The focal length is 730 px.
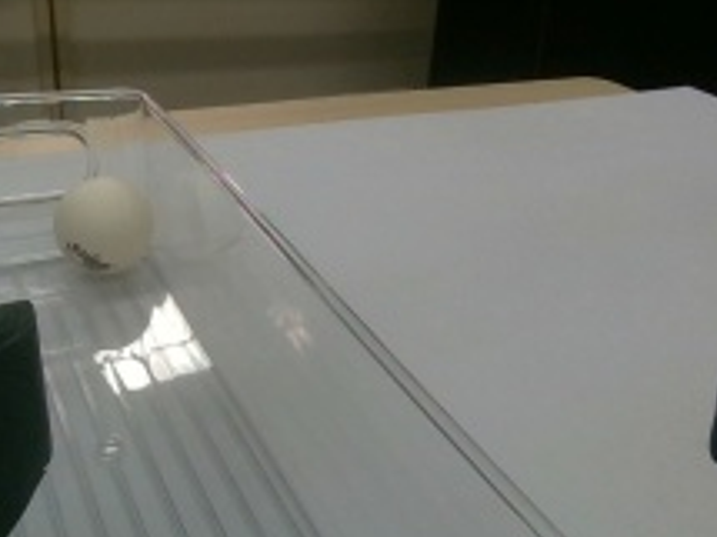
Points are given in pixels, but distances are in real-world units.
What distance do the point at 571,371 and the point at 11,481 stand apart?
9.98 inches

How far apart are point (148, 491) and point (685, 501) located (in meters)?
0.174

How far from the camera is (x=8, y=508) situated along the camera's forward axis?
0.077 metres

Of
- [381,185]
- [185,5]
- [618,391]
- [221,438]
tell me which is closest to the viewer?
[221,438]

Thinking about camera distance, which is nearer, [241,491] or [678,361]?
[241,491]

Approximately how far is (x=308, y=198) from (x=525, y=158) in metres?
0.170

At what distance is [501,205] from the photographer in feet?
1.398

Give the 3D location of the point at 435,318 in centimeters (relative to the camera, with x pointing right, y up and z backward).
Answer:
(3.3, -2.2, -31.6)

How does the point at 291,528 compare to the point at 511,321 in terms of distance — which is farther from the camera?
the point at 511,321

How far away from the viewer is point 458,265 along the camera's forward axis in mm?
359

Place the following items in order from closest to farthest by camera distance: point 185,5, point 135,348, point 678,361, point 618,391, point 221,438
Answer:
1. point 221,438
2. point 135,348
3. point 618,391
4. point 678,361
5. point 185,5

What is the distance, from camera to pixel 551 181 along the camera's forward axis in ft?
1.526

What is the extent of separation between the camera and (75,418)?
233 mm

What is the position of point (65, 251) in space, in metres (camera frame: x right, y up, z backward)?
(-0.128, 0.007, -0.306)

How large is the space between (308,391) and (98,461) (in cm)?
7.8

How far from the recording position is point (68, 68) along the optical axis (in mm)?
1471

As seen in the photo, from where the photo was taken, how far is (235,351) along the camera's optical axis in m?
0.277

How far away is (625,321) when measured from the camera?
1.105 ft

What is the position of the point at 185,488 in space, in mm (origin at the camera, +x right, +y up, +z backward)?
(-53, -67, -217)

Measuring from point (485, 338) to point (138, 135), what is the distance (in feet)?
0.553

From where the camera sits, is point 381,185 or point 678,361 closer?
point 678,361

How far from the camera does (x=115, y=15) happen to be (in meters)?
1.480

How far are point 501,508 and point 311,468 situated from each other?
88mm
